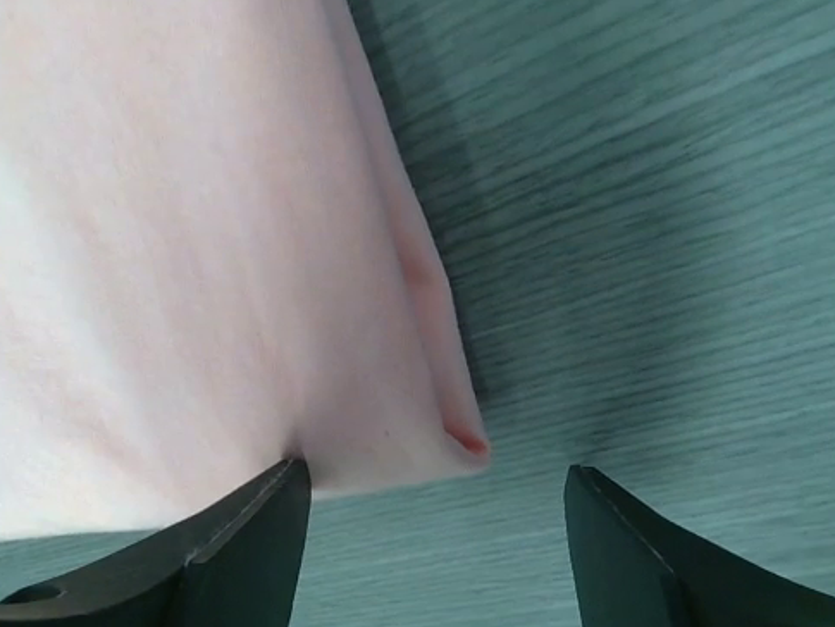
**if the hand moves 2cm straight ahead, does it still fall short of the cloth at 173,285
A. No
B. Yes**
B

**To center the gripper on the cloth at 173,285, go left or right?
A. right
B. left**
B

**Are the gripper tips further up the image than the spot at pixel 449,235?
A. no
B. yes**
A

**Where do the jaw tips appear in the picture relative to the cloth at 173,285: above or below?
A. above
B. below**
B

